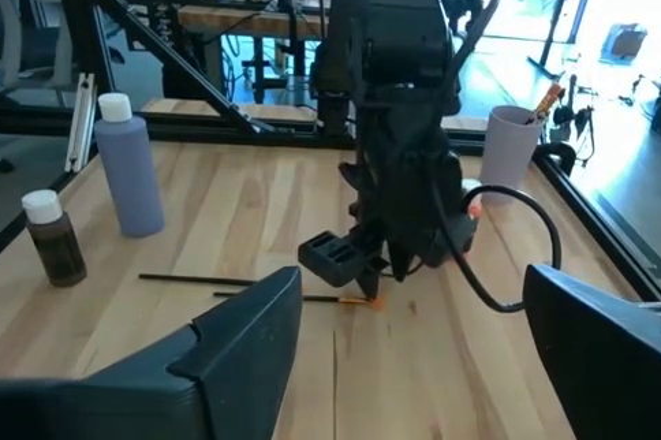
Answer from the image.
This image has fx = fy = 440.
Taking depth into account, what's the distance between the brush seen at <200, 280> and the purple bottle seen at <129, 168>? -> 14.2 cm
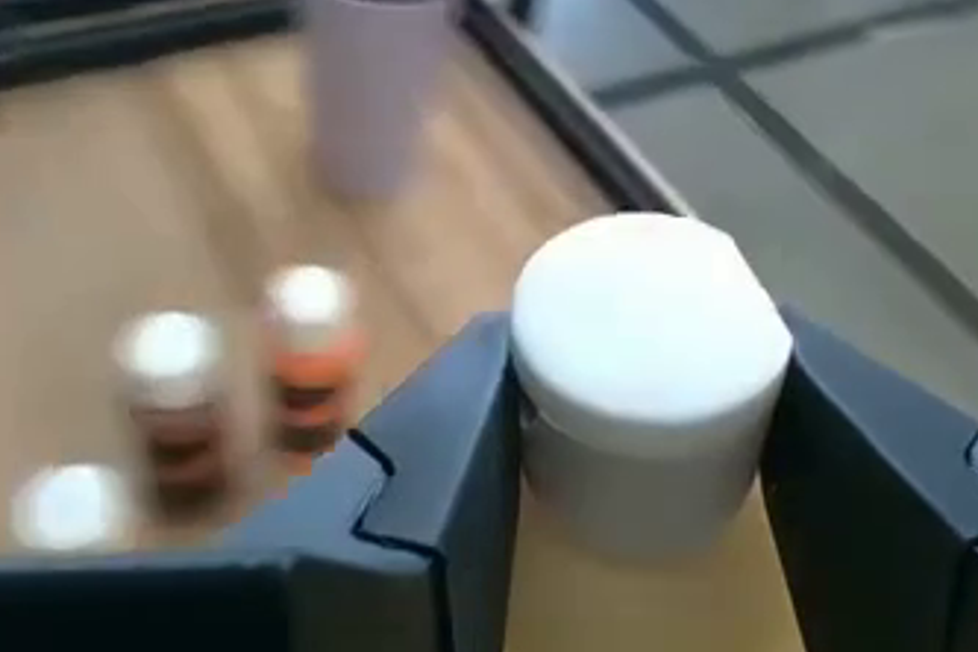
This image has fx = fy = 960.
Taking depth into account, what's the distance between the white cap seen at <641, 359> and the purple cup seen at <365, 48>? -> 38.0 cm
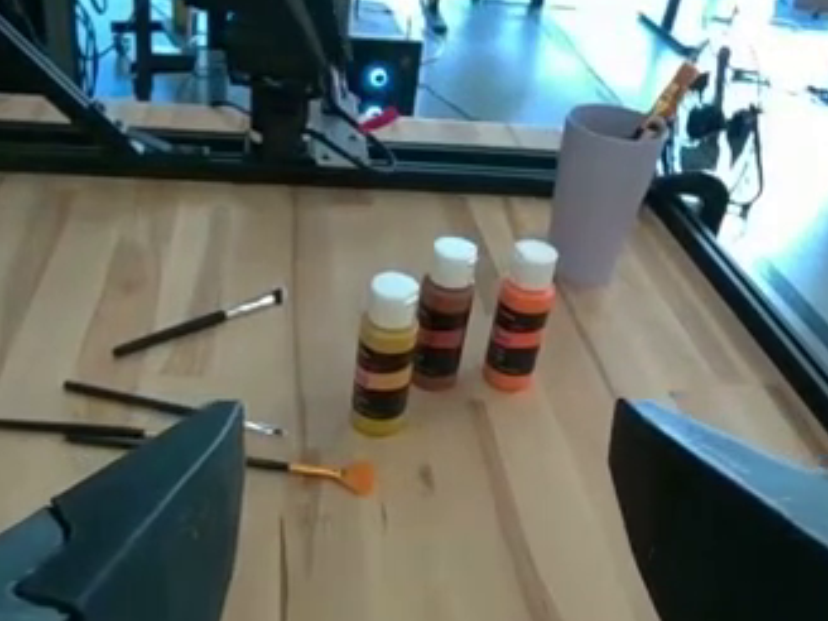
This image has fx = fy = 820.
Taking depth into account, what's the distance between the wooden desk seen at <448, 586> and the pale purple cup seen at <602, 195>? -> 33.7 cm
